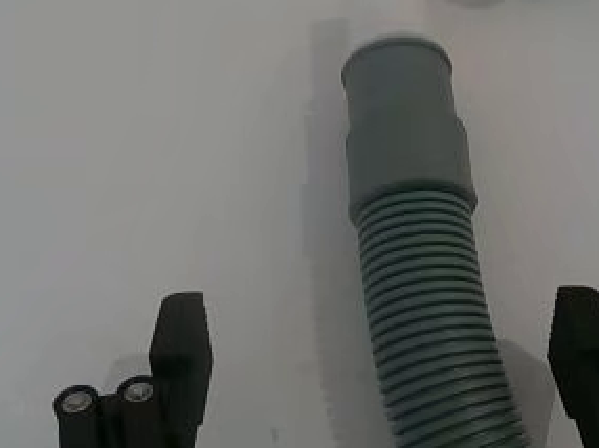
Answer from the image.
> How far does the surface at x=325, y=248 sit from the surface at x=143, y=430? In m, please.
approx 0.057 m
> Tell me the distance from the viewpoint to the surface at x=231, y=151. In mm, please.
179 mm, roughly.
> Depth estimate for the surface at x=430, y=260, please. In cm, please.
Roughly 14.1 cm from the viewpoint.
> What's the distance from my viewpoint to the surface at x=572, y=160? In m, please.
Somewhere near 0.183 m.
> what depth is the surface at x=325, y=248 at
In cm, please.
Approximately 17.1 cm.
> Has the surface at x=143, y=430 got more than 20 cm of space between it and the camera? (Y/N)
N
